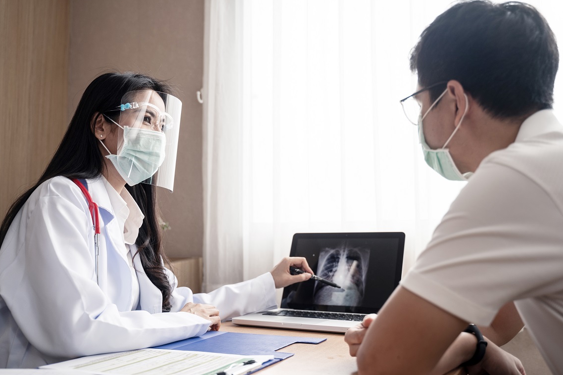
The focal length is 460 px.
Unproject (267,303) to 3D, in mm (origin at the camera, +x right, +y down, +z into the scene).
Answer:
(-46, 395, 1554)

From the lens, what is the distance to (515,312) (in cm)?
111

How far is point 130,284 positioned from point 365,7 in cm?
172

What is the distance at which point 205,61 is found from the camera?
2.52 m

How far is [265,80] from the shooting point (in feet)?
7.98

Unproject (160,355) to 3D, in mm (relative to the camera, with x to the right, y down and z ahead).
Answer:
(-251, 349, 947)

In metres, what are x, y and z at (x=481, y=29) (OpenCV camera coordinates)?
(0.34, -0.27, 0.79)

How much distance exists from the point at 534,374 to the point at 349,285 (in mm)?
945

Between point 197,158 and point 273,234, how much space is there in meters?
0.67

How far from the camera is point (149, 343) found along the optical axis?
1028 millimetres

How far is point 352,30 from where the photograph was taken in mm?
2241

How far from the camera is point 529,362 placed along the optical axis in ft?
6.04

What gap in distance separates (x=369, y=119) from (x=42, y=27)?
2058 mm

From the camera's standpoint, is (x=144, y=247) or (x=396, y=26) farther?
(x=396, y=26)

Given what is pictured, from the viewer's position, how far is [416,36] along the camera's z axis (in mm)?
2103

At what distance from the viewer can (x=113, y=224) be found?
1.31 metres

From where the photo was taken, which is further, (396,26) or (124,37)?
(124,37)

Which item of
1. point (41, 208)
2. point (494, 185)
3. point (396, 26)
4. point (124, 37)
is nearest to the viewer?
point (494, 185)

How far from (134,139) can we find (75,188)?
28cm

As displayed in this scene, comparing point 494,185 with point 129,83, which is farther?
point 129,83

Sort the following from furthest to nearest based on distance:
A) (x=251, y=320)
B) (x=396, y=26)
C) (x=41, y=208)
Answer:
(x=396, y=26)
(x=251, y=320)
(x=41, y=208)

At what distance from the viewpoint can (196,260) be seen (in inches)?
95.0

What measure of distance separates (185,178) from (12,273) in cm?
155
